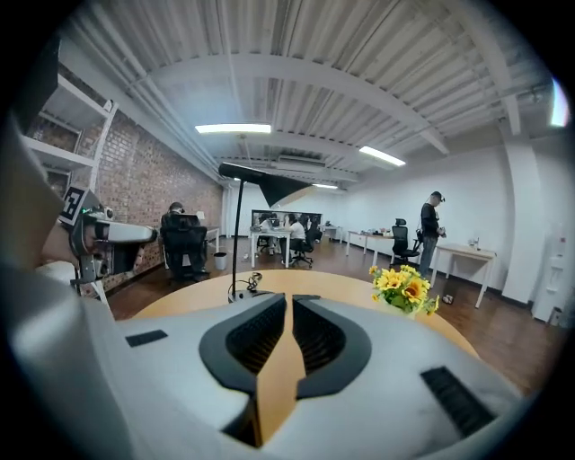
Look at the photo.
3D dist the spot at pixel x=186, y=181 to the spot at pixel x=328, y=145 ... 3.78 metres
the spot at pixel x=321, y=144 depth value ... 3.01 metres
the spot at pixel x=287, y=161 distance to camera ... 3.92 metres
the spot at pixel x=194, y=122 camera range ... 2.19 metres
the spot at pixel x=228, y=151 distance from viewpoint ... 3.84 metres
